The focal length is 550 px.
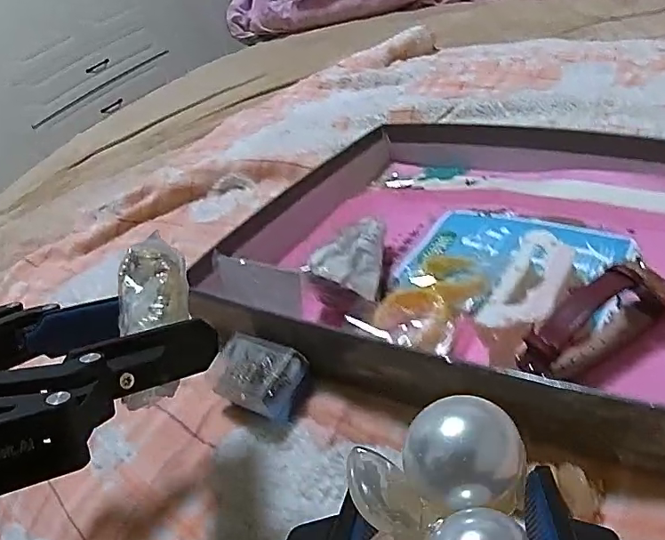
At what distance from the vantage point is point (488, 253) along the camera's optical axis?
30.1 centimetres

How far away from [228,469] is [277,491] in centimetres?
3.1

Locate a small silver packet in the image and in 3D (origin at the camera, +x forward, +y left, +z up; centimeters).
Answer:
(262, 374), at (25.1, 3.3, -4.8)

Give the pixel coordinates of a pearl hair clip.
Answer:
(458,509)

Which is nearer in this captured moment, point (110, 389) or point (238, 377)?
point (110, 389)

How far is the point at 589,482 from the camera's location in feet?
0.554

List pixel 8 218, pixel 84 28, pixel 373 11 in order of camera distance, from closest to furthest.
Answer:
1. pixel 8 218
2. pixel 373 11
3. pixel 84 28

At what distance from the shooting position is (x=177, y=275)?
0.675ft

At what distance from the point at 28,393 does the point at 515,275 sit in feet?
0.663

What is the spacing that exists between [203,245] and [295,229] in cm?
10.2

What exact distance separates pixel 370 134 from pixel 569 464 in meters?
0.313

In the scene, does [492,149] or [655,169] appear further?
[492,149]

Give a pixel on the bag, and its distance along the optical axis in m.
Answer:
(152, 287), 0.202 m

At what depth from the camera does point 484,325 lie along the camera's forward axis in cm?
22.1

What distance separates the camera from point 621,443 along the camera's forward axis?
0.536 feet

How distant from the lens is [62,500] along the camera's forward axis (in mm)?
263

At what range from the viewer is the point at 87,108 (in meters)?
2.211

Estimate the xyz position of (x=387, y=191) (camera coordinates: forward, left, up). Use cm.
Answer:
(41.2, -4.0, 6.0)

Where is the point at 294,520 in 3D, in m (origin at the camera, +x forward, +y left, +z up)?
(0.206, 0.019, -0.100)

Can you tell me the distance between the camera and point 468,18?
1.111 metres
